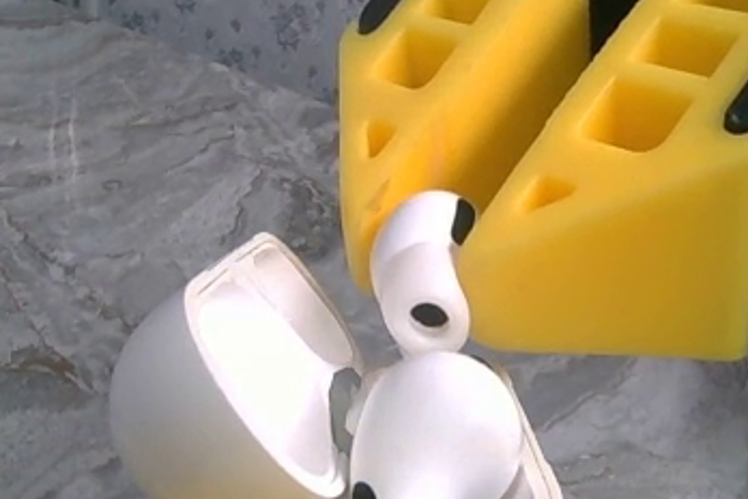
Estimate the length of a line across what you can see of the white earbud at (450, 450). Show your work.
Real size ≈ 1.4 cm
Edges: (355, 439), (519, 459)
Size in pixels = √((519 − 355)² + (459 − 439)²) = 165 px
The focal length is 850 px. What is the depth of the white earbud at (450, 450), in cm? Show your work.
Depth = focal length × real size ÷ size in pixels = 850 × 1.4 ÷ 165 = 7.2 cm
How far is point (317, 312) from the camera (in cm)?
8.3
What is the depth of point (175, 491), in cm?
7.1
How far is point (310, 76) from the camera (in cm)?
82.4
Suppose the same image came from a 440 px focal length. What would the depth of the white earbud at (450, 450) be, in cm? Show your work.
Depth = focal length × real size ÷ size in pixels = 440 × 1.4 ÷ 165 = 3.7 cm
